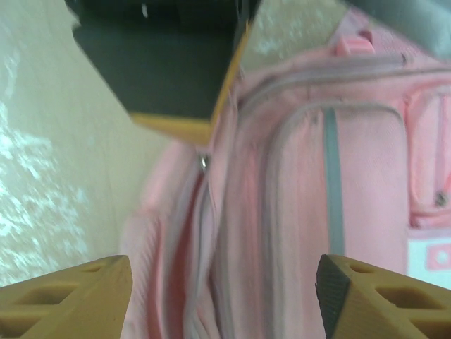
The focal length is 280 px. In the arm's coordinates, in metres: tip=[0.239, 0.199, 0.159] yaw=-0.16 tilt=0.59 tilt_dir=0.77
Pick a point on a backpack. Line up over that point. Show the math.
Backpack: pixel (326, 159)
Where the gripper would land: (170, 219)
Offset right in the picture ≈ 0.115 m
Offset up in the picture ≈ 0.043 m
Picture right, in the arm's axes = (cos(yaw), sin(yaw)) = (cos(-0.16), sin(-0.16)) = (0.987, -0.159)
Picture up, in the arm's axes = (-sin(yaw), cos(yaw)) = (0.159, 0.987)
Move = offset right · picture right + offset up · picture up = 0.115 · (0.987, -0.159) + 0.043 · (0.159, 0.987) = (0.120, 0.024) m
Goal = tip + move = (0.239, 0.199) + (0.120, 0.024) = (0.359, 0.223) m
Distance to move = √(0.120² + 0.024²) = 0.122 m
Lined up before the move (within 0.02 m)? 0.122 ≥ 0.02, so no
